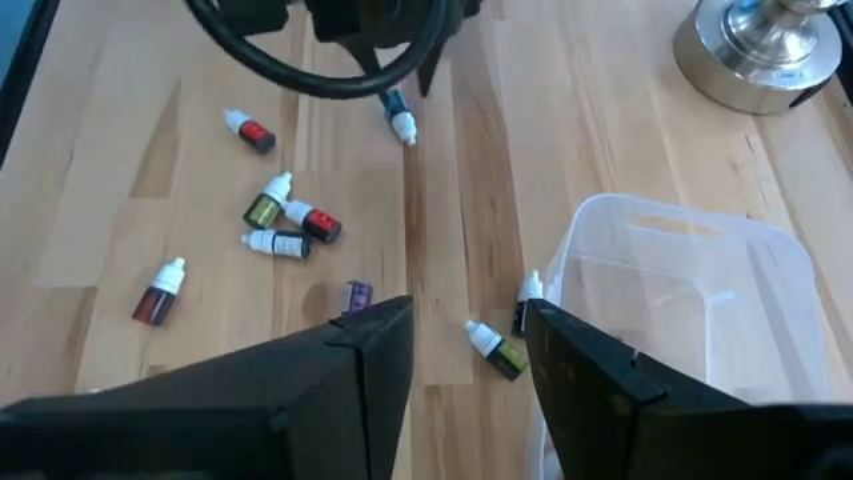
Input: To crop away whatever lies beyond the white cap at pixel (169,278), on the side opposite the stray bottle at pixel (499,352), which edge of the image would you trim, right or left?
Output: left
Input: Which direction, right or left, do you sweep the white cap at pixel (169,278) to get it closer to the gripper, as the camera sees it?
Output: right
